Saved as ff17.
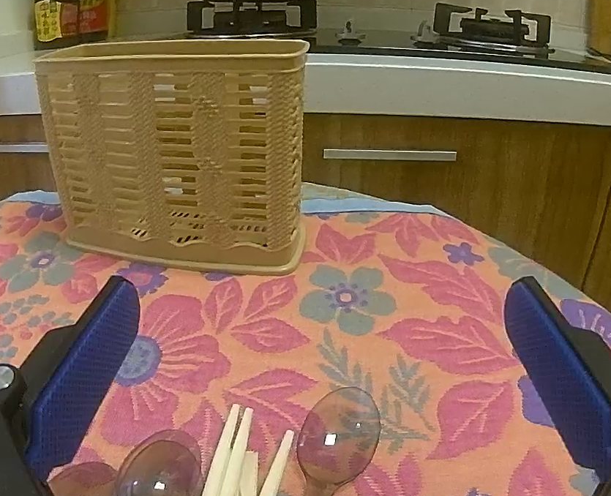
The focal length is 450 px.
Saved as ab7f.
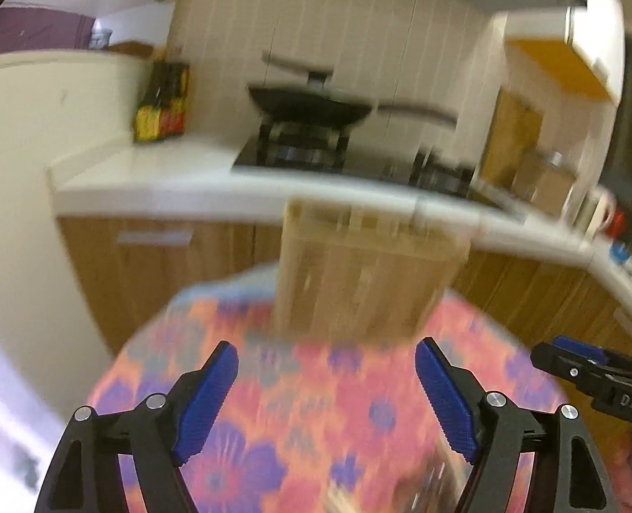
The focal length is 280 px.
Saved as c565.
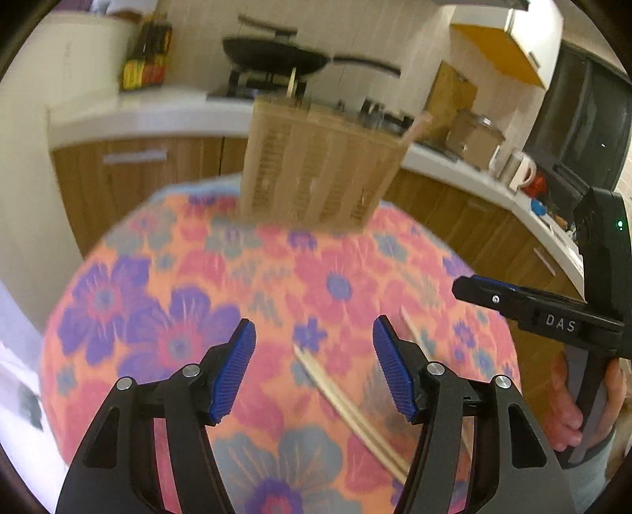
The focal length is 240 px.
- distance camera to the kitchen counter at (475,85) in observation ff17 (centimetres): 41.4
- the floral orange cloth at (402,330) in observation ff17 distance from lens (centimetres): 25.9
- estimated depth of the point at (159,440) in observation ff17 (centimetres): 18.0
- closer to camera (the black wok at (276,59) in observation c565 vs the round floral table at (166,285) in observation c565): round floral table
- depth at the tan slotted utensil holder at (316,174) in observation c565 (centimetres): 26.5
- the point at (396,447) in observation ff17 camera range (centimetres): 19.1
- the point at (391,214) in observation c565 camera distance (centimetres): 43.3
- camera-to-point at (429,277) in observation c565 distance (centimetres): 33.2
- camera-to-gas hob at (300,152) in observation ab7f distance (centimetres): 62.4
